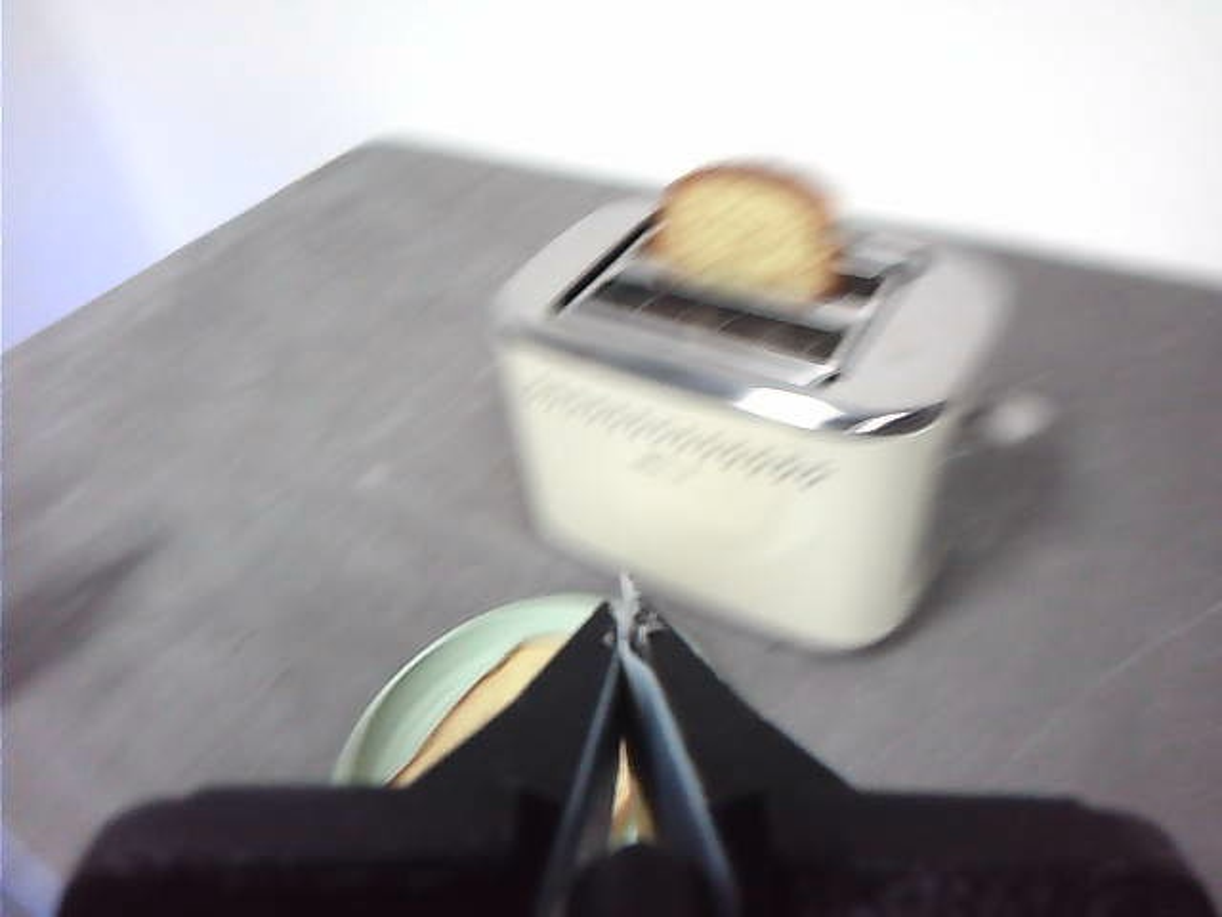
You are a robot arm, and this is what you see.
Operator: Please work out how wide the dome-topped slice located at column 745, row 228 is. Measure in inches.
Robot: 2.6 in
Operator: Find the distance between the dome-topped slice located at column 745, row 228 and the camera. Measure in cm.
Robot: 45.2 cm
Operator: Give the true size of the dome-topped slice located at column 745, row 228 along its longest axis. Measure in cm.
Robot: 10.4 cm
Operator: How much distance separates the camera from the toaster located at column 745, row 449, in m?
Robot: 0.403 m
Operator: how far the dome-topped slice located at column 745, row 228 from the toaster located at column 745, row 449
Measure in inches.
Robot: 5.0 in
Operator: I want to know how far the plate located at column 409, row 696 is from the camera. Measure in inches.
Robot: 18.8 in
